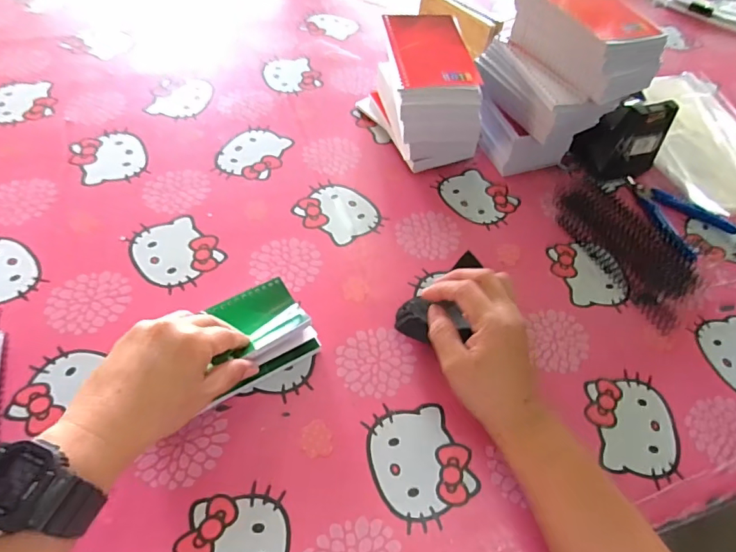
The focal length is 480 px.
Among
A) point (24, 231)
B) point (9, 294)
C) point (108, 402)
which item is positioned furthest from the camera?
point (24, 231)

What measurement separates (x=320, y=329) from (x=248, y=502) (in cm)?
14.4

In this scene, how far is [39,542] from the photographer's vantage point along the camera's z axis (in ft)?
0.789

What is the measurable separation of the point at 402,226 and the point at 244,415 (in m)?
0.239

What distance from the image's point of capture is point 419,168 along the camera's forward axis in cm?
53.0

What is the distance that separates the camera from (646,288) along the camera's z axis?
1.511 feet

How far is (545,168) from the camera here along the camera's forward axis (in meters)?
0.556

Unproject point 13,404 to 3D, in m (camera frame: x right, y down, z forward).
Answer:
(-0.268, 0.097, 0.374)

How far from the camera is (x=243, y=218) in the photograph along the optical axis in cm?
49.1

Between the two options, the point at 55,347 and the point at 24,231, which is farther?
the point at 24,231

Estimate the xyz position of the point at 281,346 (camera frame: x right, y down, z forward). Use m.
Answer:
(-0.069, 0.056, 0.384)

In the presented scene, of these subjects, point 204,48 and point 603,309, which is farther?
point 204,48

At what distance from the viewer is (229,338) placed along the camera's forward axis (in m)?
0.348

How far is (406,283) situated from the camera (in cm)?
45.5

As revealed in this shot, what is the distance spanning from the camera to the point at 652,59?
0.439 metres

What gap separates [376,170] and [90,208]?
29.9 cm

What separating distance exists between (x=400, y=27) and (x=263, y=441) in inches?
16.87

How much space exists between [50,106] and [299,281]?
39.2 centimetres

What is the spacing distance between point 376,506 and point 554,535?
122mm

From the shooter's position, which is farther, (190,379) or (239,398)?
(239,398)

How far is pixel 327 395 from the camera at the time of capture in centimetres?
38.8

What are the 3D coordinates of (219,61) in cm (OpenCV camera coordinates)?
(-19.9, -29.0, 64.7)

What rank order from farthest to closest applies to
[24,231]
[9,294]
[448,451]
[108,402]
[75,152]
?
[75,152], [24,231], [9,294], [448,451], [108,402]
